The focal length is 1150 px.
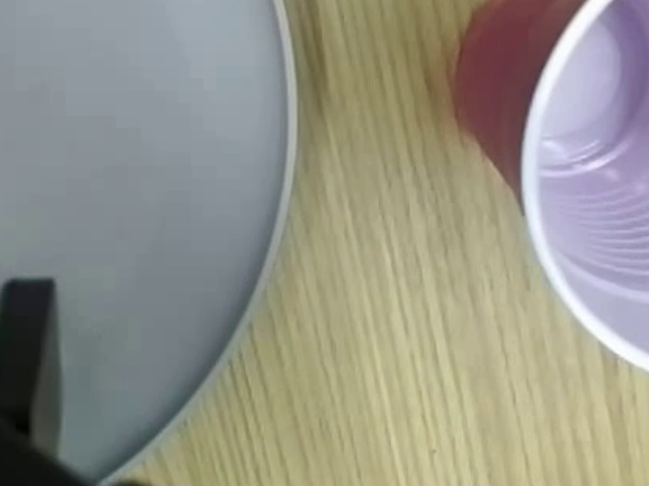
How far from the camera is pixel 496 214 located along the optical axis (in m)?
0.341

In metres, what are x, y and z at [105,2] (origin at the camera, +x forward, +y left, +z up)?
(0.306, 0.060, 0.066)

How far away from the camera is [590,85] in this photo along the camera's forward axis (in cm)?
32.9

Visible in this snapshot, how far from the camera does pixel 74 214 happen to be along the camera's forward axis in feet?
1.051

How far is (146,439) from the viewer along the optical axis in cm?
33.7

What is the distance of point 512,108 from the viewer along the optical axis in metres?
0.236

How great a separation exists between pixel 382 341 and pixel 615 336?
4.91 inches

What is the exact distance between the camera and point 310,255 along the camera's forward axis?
1.106ft

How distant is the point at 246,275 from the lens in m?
0.330

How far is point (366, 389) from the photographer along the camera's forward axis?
13.81 inches

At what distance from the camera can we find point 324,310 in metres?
0.342

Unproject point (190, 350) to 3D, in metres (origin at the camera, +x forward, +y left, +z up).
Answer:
(0.334, 0.040, -0.031)

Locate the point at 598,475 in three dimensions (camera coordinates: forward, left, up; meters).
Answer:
(0.367, -0.081, -0.070)

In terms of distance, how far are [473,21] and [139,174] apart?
10.0 centimetres
